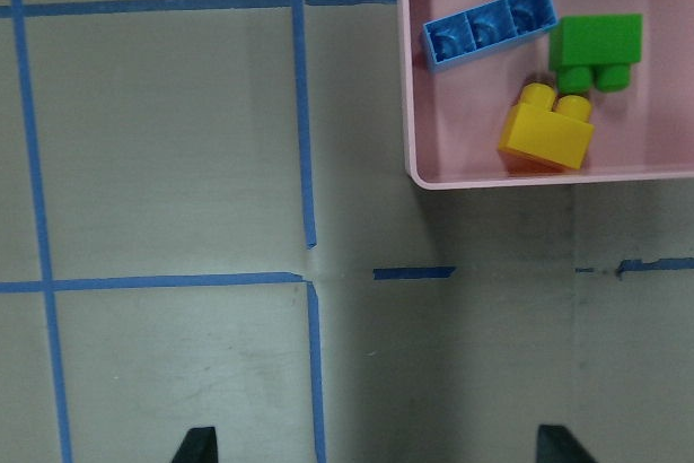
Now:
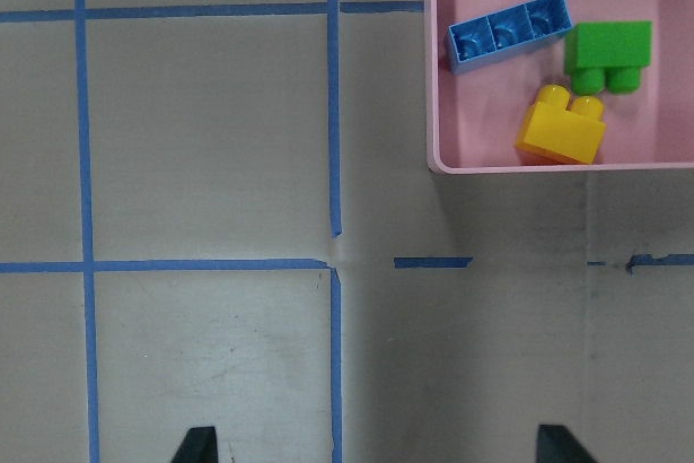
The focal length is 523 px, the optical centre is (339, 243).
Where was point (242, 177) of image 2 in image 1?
[208, 188]
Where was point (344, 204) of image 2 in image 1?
[319, 215]
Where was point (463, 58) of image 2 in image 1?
[440, 58]
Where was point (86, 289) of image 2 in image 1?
[47, 310]
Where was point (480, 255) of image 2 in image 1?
[463, 264]
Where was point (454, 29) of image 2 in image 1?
[429, 27]
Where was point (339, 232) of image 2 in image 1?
[313, 243]
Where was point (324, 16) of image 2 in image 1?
[288, 9]
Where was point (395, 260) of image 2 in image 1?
[375, 271]
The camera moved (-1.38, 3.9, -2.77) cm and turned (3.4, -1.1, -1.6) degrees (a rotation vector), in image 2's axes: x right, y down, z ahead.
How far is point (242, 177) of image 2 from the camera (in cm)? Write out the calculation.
In image 1: (208, 188)
Lens distortion: small
Without the rotation = (208, 188) rotated by (-3.4, 1.1, 1.6) degrees = (220, 216)
Parallax in y = 216 - 177 = 39 px
Pixels from centre = 216 - 243 = -27 px
Depth = (focal length * move down - pixels from centre * move ahead) / parallax = (523 * 3.9 - (-27) * (-2.77)) / 39 = (2039.7 - 74.79) / 39 = 1964.91 / 39 = 50.4 cm
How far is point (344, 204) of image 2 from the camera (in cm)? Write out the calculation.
In image 1: (319, 215)
Lens distortion: small
Without the rotation = (319, 215) rotated by (-3.4, 1.1, 1.6) degrees = (329, 246)
Parallax in y = 246 - 204 = 42 px
Pixels from centre = 246 - 243 = 3 px
Depth = (focal length * move down - pixels from centre * move ahead) / parallax = (523 * 3.9 - 3 * (-2.77)) / 42 = (2039.7 - (-8.31)) / 42 = 2048.01 / 42 = 48.8 cm
